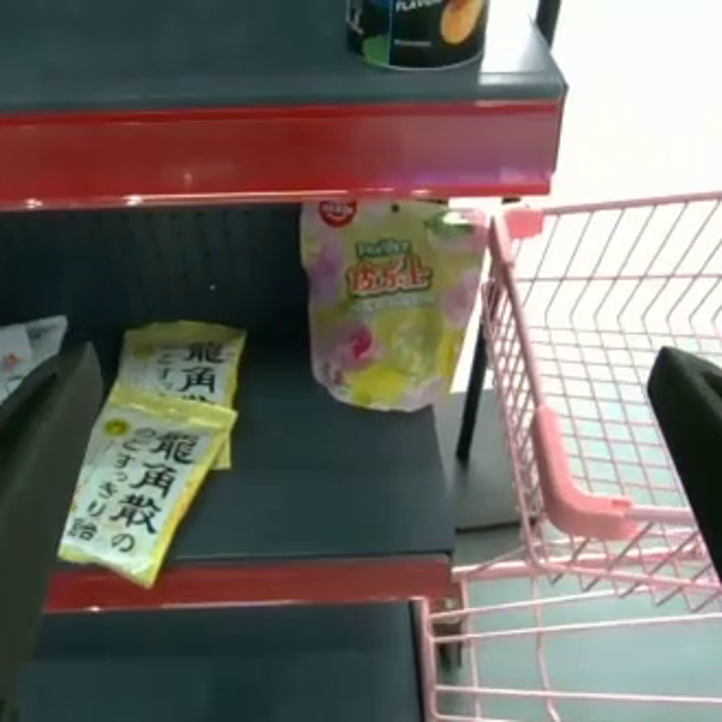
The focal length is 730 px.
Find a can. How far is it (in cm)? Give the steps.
Position in the image: (410, 33)
Edges: (348, 35), (484, 35)
Apparent size = 484 - 348 = 136 px
Physical size: about 6.0 cm
Distance = focal length * physical size / apparent size = 730 * 6.0 / 136 = 32.2 cm
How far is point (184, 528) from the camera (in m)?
0.66
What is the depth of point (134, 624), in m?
1.01
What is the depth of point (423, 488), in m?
0.68
